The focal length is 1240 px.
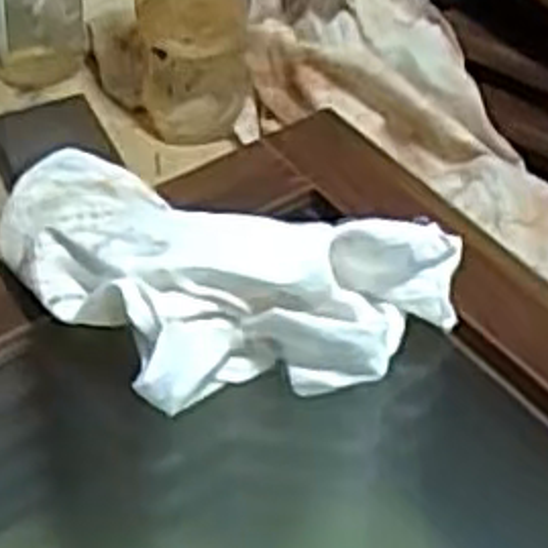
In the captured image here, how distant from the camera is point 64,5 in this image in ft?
2.87

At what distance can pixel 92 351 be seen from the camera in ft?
1.74

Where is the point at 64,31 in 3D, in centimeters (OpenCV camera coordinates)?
(-15.2, -17.5, 90.2)

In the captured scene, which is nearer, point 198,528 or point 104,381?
point 104,381

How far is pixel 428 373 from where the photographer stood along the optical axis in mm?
563

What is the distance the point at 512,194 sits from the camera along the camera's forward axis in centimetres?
77.2

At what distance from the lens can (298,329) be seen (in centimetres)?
51.0

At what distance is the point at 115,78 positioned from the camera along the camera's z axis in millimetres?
914

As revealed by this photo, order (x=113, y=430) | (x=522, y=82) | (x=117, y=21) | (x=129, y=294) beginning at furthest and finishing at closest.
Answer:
(x=117, y=21) → (x=522, y=82) → (x=113, y=430) → (x=129, y=294)

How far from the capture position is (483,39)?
0.80m

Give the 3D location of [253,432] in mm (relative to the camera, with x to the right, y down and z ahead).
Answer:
(-9, 73, 565)

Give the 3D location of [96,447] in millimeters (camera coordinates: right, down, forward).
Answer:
(-82, 81, 571)

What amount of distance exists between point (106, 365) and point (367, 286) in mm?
117

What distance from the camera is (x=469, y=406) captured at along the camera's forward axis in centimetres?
56.4

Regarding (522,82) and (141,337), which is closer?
(141,337)

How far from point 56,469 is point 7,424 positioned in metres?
0.04

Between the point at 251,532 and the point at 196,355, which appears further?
the point at 251,532

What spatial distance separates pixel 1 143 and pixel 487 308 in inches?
16.70

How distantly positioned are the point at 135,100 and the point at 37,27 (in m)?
0.10

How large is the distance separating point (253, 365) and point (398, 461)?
0.404ft

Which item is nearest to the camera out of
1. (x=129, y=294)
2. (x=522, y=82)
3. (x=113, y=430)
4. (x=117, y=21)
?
(x=129, y=294)

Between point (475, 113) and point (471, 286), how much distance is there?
0.26m

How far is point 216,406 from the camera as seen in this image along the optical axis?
0.55 metres
